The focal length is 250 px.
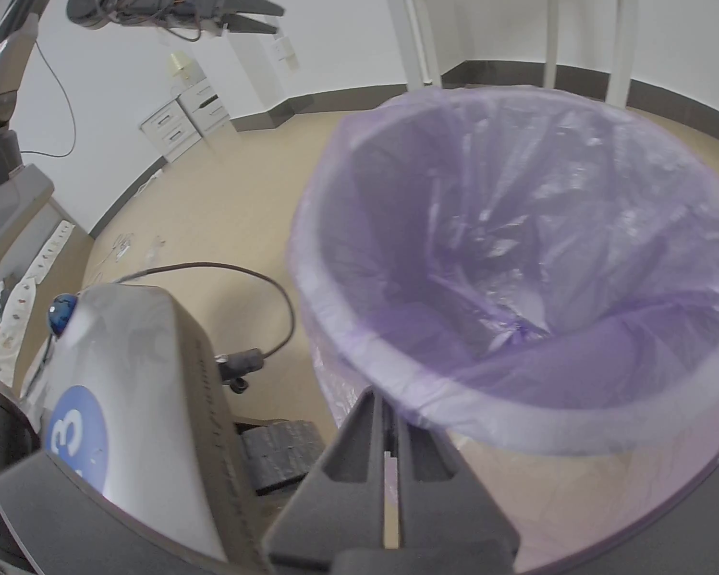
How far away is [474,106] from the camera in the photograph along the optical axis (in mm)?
135

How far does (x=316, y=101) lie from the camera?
91.3cm

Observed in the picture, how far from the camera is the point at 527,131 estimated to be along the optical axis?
130 mm

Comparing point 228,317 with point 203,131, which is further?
point 203,131

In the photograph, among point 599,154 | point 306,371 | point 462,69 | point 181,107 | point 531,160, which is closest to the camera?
point 599,154

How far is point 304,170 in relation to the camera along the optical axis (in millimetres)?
680

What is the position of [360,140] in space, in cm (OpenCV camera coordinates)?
(-0.1, -9.0, 13.7)

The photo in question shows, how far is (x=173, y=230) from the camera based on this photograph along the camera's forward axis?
2.708 feet

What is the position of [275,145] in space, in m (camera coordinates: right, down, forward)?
(-0.360, -0.572, 0.905)

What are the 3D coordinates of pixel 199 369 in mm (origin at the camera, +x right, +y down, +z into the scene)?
(-118, 62, 165)

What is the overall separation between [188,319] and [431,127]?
24.5 centimetres

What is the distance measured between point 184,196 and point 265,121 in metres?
0.544

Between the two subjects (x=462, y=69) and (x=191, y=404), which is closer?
(x=191, y=404)

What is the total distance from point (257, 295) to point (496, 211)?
42.6cm

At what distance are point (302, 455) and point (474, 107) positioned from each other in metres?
0.311

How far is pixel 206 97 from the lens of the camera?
162.0cm

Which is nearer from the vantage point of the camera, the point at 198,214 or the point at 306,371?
the point at 306,371

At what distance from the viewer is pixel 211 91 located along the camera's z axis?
1610mm

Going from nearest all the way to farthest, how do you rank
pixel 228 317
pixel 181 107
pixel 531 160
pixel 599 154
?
pixel 599 154
pixel 531 160
pixel 228 317
pixel 181 107

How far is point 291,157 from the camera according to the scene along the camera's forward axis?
0.769 metres

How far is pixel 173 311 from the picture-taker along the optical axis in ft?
0.581

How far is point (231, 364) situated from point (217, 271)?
38.9cm

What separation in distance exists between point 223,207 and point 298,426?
30.01 inches
